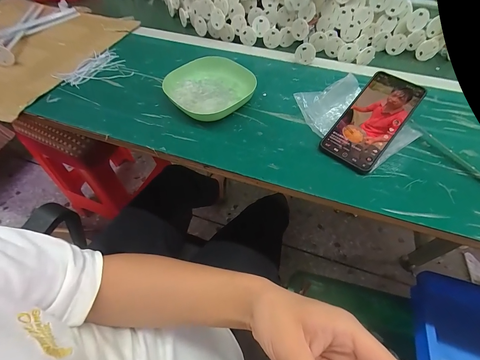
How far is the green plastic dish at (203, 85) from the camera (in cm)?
40.4
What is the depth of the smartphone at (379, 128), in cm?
34.6
